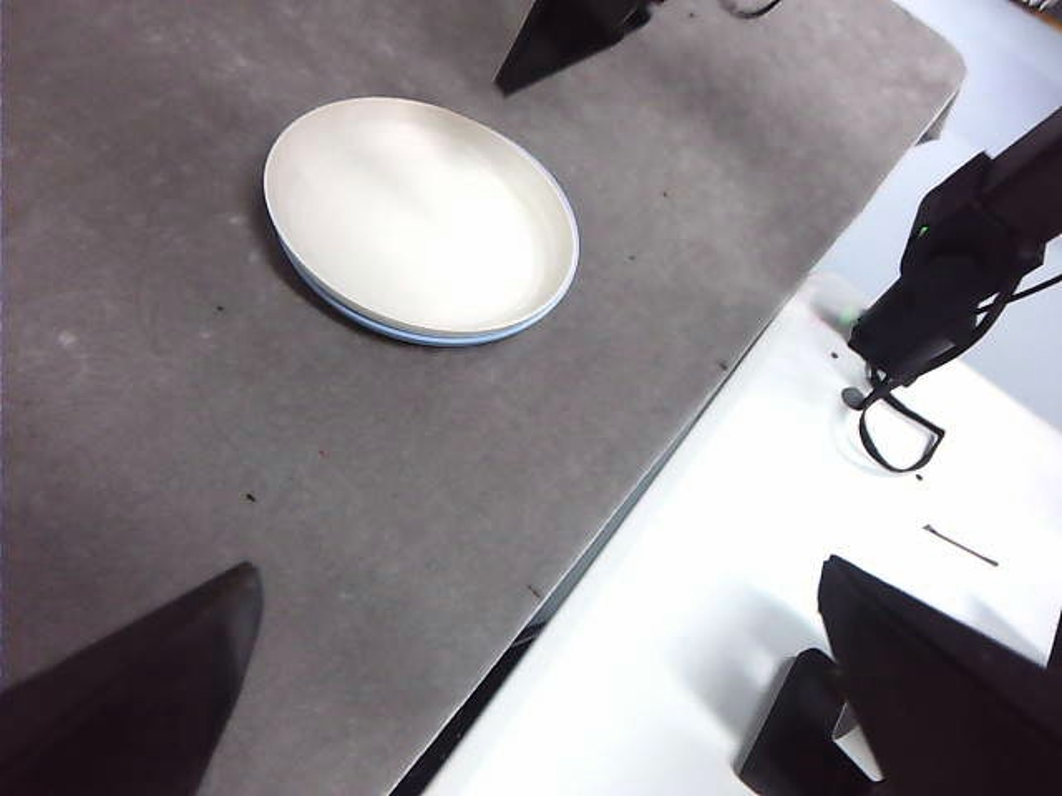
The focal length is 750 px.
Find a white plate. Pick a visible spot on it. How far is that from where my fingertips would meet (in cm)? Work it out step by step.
Where the fingertips would meet: pixel (549, 579), depth ≈ 12.3 cm
White plate: pixel (425, 224), depth ≈ 51.6 cm
Ahead = object depth − fingertip depth = 51.6 − 12.3 = 39.3 cm
Right of the fingertips ≈ -8.2 cm
Down from the fingertips ≈ -14.9 cm
Total distance = √(ahead² + right² + down²) = √(39.3² + (-8.2)² + (-14.9)²) = 42.8 cm
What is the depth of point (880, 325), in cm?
54.6
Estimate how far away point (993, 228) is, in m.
0.448
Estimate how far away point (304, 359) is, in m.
0.446
